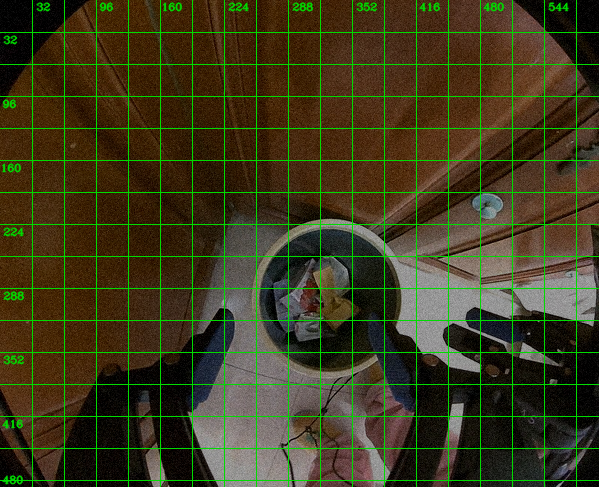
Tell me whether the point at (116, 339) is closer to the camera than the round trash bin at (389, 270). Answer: Yes
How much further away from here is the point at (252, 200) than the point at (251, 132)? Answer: 21.0 centimeters
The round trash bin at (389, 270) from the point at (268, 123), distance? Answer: 30.3 centimeters
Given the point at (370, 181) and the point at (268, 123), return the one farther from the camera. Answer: The point at (370, 181)
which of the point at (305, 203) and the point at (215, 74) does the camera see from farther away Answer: The point at (305, 203)
